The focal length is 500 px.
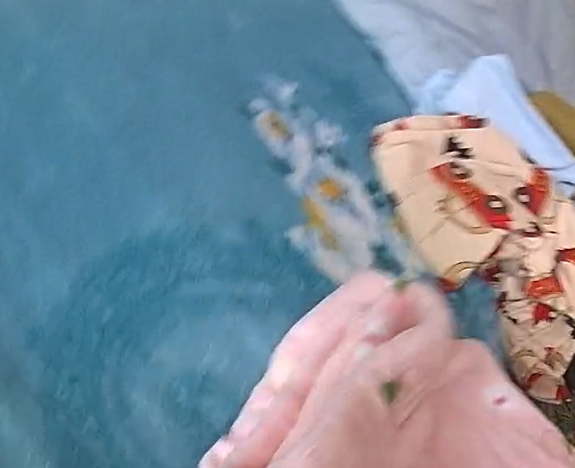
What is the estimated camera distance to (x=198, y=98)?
34.8 centimetres

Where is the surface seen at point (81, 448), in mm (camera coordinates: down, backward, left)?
(85, -190, 93)

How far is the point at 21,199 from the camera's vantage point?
235 millimetres

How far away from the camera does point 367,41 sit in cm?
55.5

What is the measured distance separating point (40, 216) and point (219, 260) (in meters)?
0.107

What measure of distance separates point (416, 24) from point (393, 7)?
3.4 centimetres

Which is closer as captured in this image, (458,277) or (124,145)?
(124,145)

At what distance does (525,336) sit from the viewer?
1.380 feet

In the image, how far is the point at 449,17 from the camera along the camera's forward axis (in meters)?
0.563

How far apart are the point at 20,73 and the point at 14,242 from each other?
11.7cm

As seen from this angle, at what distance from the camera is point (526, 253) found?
0.417 meters

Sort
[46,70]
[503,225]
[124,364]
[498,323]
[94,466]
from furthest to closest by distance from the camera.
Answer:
[498,323] > [503,225] > [46,70] > [124,364] > [94,466]

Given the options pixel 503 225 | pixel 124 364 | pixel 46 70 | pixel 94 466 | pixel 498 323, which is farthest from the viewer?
pixel 498 323

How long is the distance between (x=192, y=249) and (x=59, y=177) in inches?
3.45

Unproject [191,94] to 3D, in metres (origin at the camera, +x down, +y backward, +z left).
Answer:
(-0.102, -0.346, 0.070)

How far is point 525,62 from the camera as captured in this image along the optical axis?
0.673 meters

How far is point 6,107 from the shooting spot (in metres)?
0.252

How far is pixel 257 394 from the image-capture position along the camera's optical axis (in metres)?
0.237

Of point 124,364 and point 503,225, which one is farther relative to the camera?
point 503,225

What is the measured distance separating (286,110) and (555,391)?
0.359 meters

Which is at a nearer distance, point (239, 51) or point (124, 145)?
point (124, 145)

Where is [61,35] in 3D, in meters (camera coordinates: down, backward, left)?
(-0.144, -0.300, 0.156)

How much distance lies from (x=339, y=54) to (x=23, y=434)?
0.444 meters
